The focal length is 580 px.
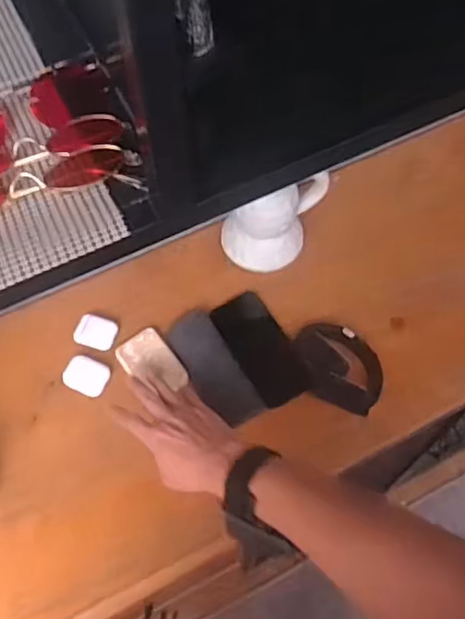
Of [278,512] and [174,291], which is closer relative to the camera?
[278,512]

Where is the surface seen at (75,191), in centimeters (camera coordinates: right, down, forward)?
(-9.5, -7.1, 33.8)

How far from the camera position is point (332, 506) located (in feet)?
1.589

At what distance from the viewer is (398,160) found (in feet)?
3.152

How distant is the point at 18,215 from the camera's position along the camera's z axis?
33.2 cm

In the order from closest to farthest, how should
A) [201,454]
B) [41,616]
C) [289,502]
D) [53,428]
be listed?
1. [289,502]
2. [201,454]
3. [41,616]
4. [53,428]

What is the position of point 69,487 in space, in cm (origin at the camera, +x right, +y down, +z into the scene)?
(-20.3, 22.0, 73.0)

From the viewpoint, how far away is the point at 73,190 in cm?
33.8

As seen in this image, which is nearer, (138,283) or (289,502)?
(289,502)

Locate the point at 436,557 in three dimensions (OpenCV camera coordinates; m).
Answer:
(0.136, 0.165, 0.418)

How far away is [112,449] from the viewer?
742mm

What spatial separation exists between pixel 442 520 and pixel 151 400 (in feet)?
3.989

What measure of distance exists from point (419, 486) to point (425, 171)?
0.962 meters

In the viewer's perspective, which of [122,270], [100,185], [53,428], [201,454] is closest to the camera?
[100,185]

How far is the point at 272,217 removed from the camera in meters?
0.763

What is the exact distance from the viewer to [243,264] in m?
0.841

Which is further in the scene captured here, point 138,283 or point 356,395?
point 138,283

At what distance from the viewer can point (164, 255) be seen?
0.868 metres

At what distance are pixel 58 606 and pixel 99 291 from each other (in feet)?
1.315

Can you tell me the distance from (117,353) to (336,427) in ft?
1.023

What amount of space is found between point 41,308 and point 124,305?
12.4 centimetres

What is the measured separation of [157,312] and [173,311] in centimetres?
2.5

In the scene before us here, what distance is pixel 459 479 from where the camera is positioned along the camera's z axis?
1.638 meters
